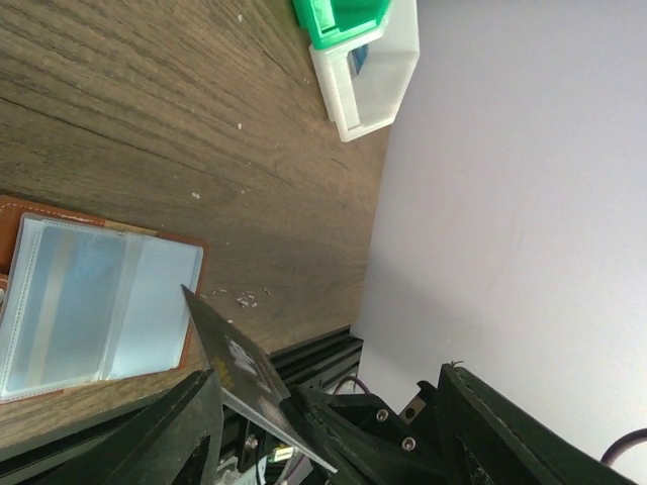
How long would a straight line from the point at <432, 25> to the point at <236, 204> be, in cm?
65.9 cm

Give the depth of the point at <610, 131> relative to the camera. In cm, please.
66.3 cm

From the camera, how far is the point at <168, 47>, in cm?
26.3 cm

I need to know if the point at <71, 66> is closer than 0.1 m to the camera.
no

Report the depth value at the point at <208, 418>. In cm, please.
8.3 cm

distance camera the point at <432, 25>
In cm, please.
78.8 cm

